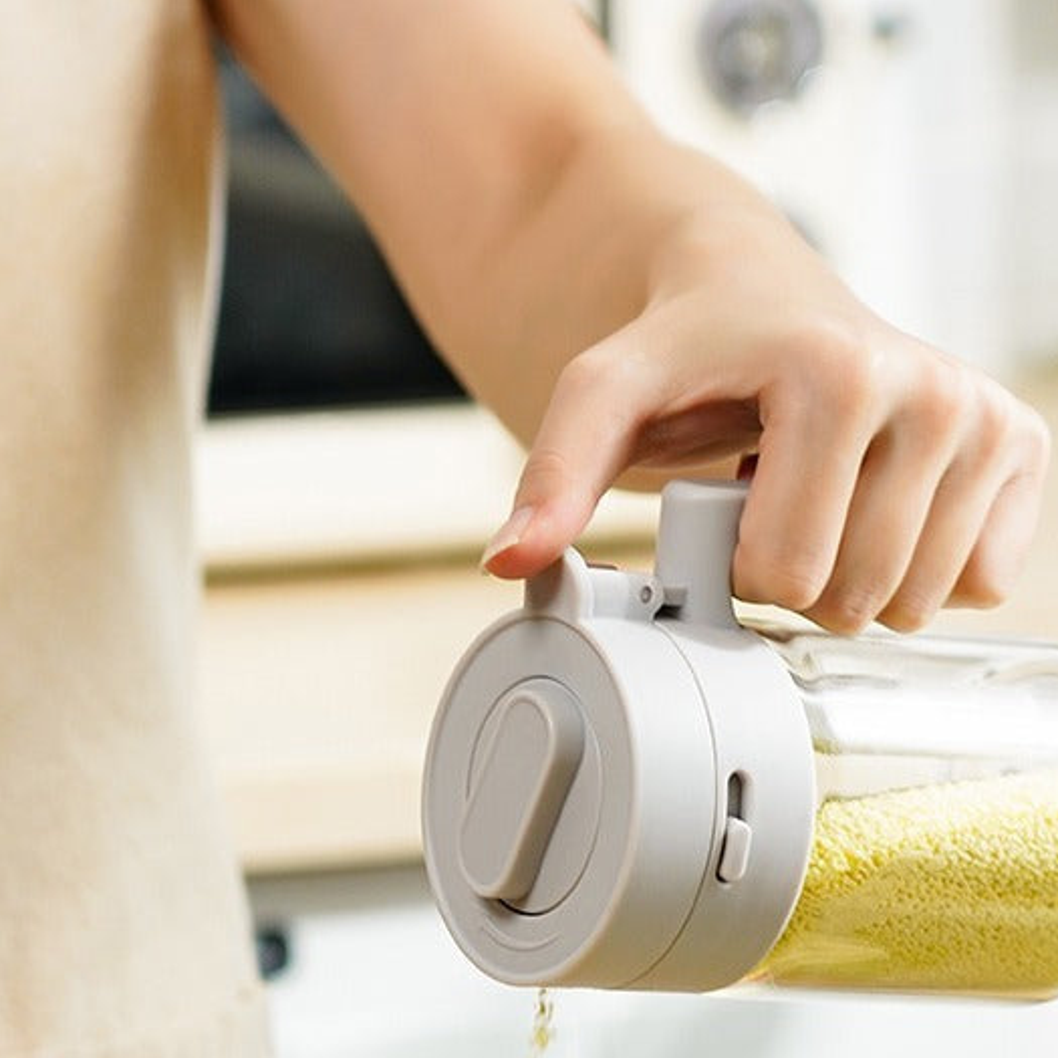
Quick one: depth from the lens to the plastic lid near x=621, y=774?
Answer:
It's 714 mm away.
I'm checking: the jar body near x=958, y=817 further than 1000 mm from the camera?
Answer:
No
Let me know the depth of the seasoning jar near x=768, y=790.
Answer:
Somewhere near 730 mm.
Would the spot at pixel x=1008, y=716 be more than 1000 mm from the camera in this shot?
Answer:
No
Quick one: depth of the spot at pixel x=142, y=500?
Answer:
About 1005 mm.
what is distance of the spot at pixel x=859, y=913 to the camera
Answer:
Roughly 758 mm from the viewpoint.
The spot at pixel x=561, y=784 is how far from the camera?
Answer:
Roughly 727 mm from the viewpoint.
